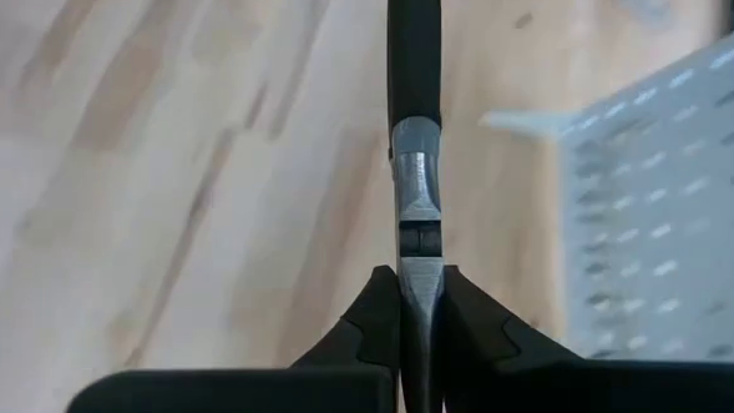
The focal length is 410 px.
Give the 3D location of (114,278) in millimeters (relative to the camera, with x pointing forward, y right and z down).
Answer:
(274, -170, 49)

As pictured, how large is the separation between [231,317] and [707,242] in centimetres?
31.5

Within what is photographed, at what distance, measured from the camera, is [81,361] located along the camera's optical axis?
26.0cm

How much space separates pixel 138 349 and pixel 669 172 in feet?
1.22

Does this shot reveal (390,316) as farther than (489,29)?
No

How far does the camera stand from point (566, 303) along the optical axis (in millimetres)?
347

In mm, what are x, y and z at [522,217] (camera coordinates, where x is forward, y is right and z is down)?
(363, 142, 10)

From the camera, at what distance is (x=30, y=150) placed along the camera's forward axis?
277 millimetres

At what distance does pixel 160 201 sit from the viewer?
29.1cm

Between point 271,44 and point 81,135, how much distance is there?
6.12 inches

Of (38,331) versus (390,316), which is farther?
(38,331)

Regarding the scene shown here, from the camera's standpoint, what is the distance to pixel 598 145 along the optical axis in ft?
1.02

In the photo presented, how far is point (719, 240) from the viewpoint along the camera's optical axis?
23.6 centimetres

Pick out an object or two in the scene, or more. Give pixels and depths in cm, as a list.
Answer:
- peg board (671,213): 26.1 cm
- dark-handled pliers (415,127): 9.9 cm

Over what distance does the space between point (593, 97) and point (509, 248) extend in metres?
0.20

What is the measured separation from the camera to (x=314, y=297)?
30.3 centimetres

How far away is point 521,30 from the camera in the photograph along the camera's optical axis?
408 mm

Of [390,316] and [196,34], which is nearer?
[390,316]
